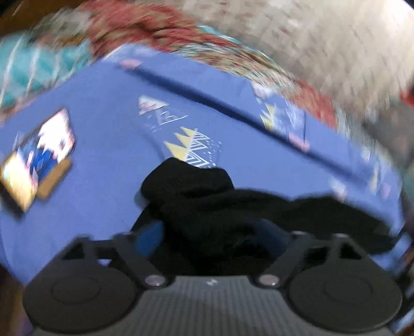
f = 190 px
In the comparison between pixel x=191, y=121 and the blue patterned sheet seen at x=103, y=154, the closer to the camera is the blue patterned sheet seen at x=103, y=154.
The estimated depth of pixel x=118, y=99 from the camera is 39.0 cm.
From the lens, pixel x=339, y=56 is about 91.1 cm away.
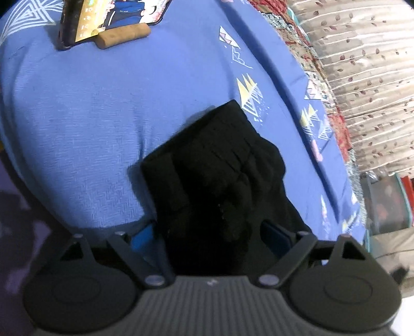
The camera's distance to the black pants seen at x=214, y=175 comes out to 16.2 cm.
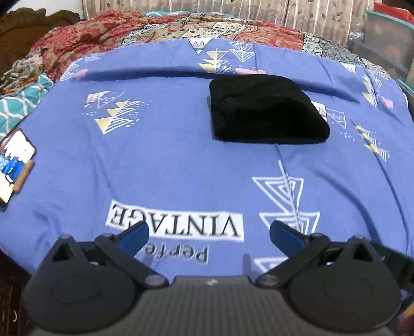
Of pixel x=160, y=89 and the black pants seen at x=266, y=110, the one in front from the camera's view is the black pants seen at x=266, y=110.
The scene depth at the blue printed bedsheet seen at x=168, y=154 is 29.1 cm.
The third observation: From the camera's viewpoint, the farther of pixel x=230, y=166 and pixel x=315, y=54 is pixel x=315, y=54.
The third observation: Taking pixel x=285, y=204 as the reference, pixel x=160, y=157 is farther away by 4.5 cm.
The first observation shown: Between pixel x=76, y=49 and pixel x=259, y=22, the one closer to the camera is pixel x=76, y=49.
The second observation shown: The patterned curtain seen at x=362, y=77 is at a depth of 87.2 cm.
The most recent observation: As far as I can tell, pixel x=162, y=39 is 54.2 cm from the camera.
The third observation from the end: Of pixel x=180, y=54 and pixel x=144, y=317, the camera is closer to pixel x=144, y=317.
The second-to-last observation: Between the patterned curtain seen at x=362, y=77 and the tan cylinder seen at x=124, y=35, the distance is 141.5 cm.
